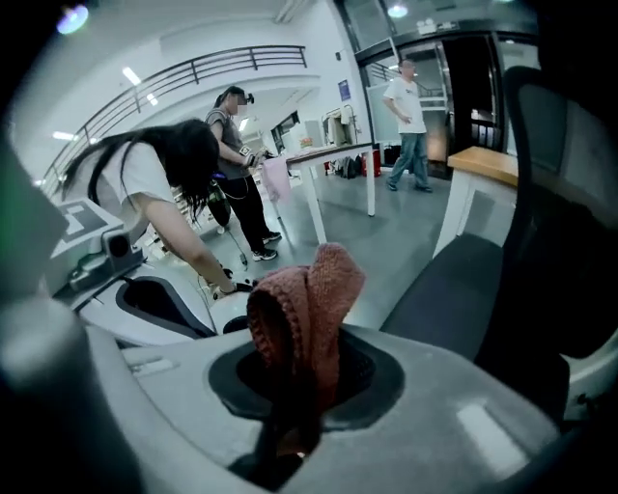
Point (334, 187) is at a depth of 8.4ft.
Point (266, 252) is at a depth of 4.7ft.
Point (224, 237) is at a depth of 7.0ft.
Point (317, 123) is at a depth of 9.9ft.
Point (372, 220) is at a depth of 4.8ft.
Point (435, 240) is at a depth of 3.3ft.
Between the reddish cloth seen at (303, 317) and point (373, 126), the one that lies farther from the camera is point (373, 126).
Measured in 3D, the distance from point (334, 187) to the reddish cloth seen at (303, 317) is 9.2ft.
